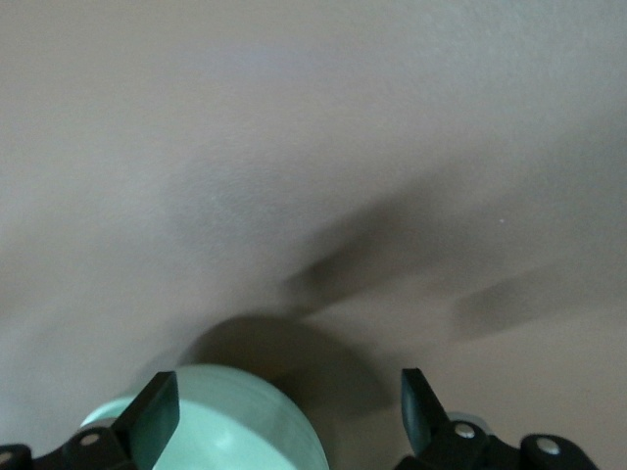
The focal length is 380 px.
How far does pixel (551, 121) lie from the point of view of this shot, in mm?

144 millimetres

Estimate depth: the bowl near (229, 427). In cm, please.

16.8 centimetres

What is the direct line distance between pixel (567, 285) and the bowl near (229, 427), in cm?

16.1 centimetres

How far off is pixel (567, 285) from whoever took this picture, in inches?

6.4 inches

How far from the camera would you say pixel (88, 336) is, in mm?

240 millimetres

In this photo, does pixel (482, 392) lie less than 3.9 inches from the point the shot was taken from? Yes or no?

no

